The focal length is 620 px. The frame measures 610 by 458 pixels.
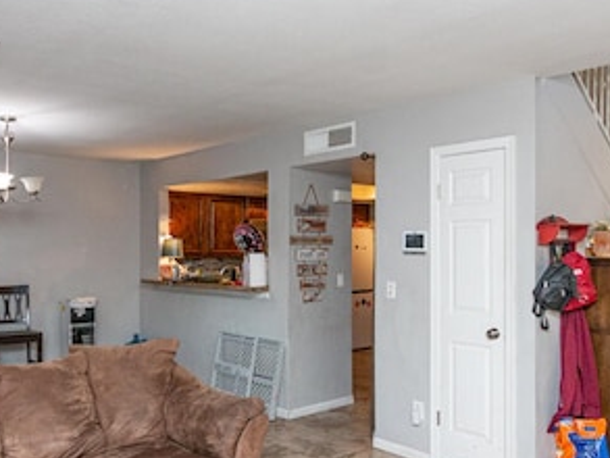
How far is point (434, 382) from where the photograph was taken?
4179 millimetres

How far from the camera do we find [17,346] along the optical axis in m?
6.11

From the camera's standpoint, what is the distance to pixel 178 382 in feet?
10.9

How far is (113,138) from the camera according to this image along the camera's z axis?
541 centimetres

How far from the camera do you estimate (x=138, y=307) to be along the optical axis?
275 inches

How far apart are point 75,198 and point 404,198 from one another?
12.5ft

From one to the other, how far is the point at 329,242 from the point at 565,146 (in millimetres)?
2273

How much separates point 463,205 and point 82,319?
418 cm

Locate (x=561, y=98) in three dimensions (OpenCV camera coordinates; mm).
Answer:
(1539, -782, 3896)

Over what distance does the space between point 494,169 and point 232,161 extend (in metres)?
2.65

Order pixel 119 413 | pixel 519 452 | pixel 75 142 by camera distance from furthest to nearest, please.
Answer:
pixel 75 142
pixel 519 452
pixel 119 413

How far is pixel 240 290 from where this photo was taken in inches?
218

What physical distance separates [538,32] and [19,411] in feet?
9.69

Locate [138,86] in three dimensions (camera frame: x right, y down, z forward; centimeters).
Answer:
(-102, -86, 376)

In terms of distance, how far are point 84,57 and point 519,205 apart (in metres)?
2.57

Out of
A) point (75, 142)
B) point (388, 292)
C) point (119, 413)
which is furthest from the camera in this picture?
point (75, 142)

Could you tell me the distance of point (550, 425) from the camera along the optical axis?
3757mm

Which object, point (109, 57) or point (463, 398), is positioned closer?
point (109, 57)

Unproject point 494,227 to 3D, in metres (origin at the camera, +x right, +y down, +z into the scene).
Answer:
(1.14, 0.00, 3.87)

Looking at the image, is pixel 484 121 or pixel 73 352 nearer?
pixel 73 352

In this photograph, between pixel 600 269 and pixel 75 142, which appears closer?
pixel 600 269

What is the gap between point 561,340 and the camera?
3.87m

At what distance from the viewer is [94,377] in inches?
124
